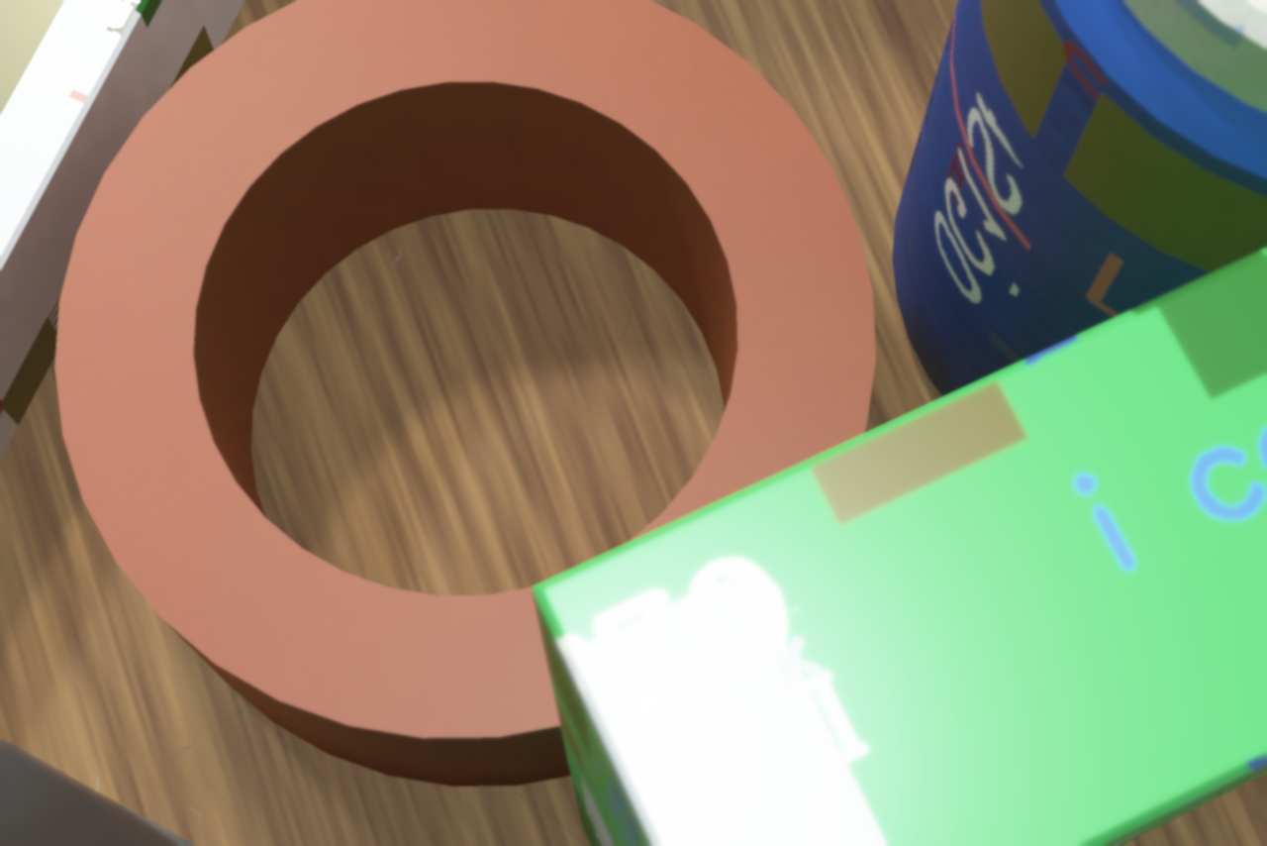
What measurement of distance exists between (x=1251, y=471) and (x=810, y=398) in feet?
0.424

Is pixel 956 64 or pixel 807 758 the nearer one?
pixel 807 758

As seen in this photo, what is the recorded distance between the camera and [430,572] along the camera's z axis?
0.347 m

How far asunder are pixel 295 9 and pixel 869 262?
0.336ft

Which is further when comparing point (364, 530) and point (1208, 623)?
point (364, 530)

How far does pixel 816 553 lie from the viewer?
0.176m

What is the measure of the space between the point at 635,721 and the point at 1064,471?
1.58 inches

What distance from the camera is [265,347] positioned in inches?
13.92

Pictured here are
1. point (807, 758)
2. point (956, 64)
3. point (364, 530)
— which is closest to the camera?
point (807, 758)

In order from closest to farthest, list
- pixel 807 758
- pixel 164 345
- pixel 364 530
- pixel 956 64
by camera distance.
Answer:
pixel 807 758 → pixel 956 64 → pixel 164 345 → pixel 364 530

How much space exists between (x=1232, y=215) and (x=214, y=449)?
5.52 inches

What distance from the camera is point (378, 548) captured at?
1.141ft

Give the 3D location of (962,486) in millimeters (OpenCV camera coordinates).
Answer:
(27, 5, 178)

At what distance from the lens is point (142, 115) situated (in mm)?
352

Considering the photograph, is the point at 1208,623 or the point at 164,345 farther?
the point at 164,345

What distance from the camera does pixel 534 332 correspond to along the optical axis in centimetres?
35.8

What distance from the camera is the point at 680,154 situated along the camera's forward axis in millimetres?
315

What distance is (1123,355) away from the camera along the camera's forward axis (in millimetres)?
181

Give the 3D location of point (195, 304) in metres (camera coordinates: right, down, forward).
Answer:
(-0.061, -0.017, 0.309)

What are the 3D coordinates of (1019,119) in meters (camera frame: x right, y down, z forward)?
(0.046, -0.036, 0.261)

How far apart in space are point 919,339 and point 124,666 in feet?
0.439

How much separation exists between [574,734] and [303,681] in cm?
8.4

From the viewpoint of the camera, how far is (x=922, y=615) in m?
0.175
